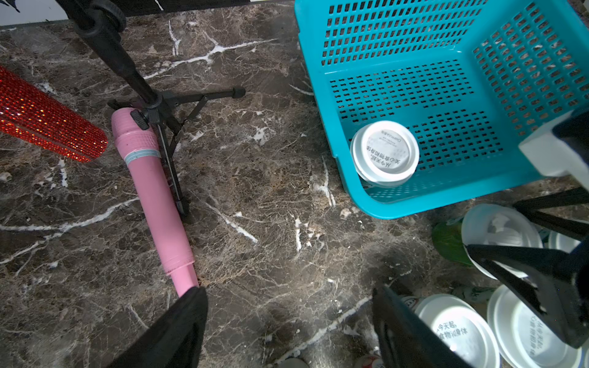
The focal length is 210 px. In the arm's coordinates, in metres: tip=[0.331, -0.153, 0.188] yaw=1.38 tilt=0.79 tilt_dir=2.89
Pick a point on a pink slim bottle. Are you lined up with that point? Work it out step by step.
Pink slim bottle: at (152, 190)
Going straight down, the gripper lands at: (280, 268)
Error right in the image ≈ -0.151 m
Error up in the image ≈ 0.082 m
Image right, in the arm's axes = (cos(yaw), sin(yaw)) = (cos(1.38), sin(1.38)) = (0.190, 0.982)
Image up, in the arm's axes = (-sin(yaw), cos(yaw)) = (-0.982, 0.190)
Move = error right * image right + error up * image up = -0.151 * (0.190, 0.982) + 0.082 * (-0.982, 0.190) = (-0.109, -0.133) m
Goal = tip + move = (0.331, -0.153) + (-0.109, -0.133) = (0.222, -0.286) m
Distance to move = sqrt((-0.109)^2 + (-0.133)^2) = 0.172 m
Lined up (within 0.02 m)? 0.172 >= 0.02, so no
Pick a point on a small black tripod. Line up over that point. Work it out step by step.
Small black tripod: at (166, 105)
Going straight down, the gripper lands at: (280, 268)
Error right in the image ≈ -0.130 m
Error up in the image ≈ 0.163 m
Image right, in the arm's axes = (cos(yaw), sin(yaw)) = (cos(1.38), sin(1.38)) = (0.190, 0.982)
Image up, in the arm's axes = (-sin(yaw), cos(yaw)) = (-0.982, 0.190)
Move = error right * image right + error up * image up = -0.130 * (0.190, 0.982) + 0.163 * (-0.982, 0.190) = (-0.185, -0.097) m
Goal = tip + move = (0.331, -0.153) + (-0.185, -0.097) = (0.146, -0.250) m
Distance to move = sqrt((-0.185)^2 + (-0.097)^2) = 0.209 m
Lined up already (within 0.02 m)? 0.209 >= 0.02, so no
